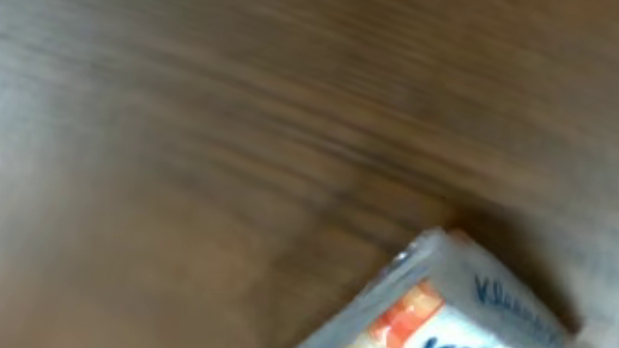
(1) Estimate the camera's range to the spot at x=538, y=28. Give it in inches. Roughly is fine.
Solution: Roughly 5 inches.
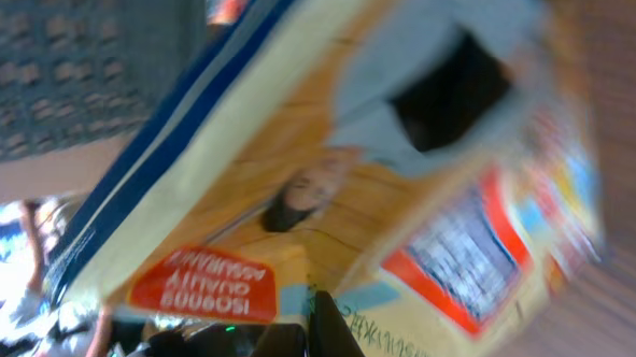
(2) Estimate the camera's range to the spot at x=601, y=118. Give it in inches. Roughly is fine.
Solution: Roughly 7 inches.
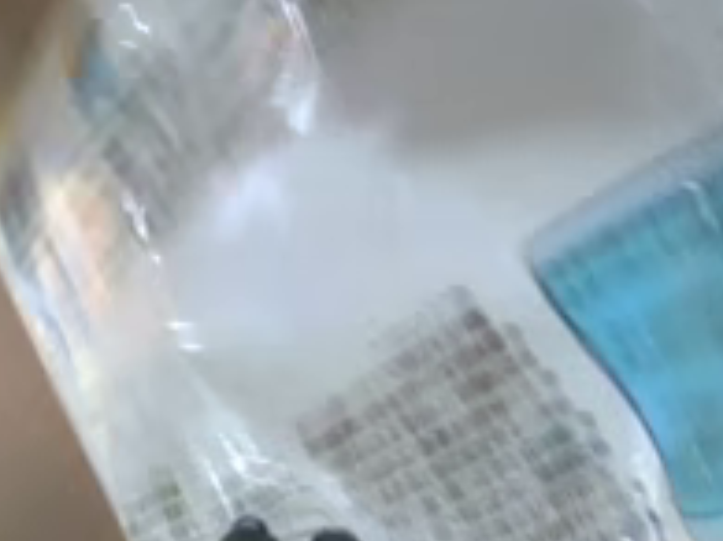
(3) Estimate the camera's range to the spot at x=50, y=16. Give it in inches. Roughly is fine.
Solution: Roughly 9 inches.
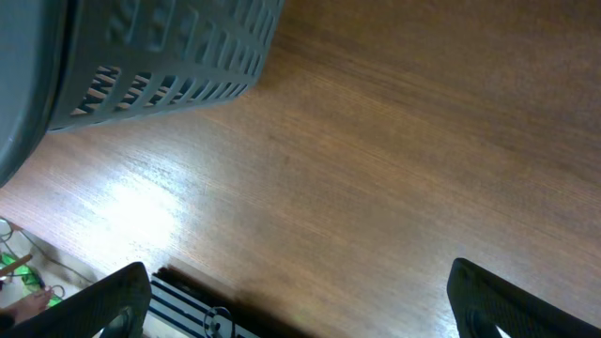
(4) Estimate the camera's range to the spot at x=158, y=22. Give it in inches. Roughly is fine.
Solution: Roughly 5 inches.
